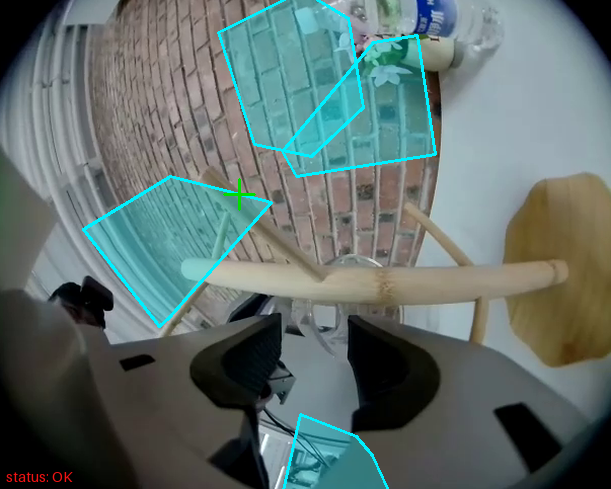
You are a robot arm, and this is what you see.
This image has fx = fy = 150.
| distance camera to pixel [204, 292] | 39.9 inches |
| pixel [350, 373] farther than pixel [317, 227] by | 6.3 inches |
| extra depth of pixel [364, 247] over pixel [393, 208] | 3.7 inches |
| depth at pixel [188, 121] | 12.8 inches |
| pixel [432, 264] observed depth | 12.8 inches |
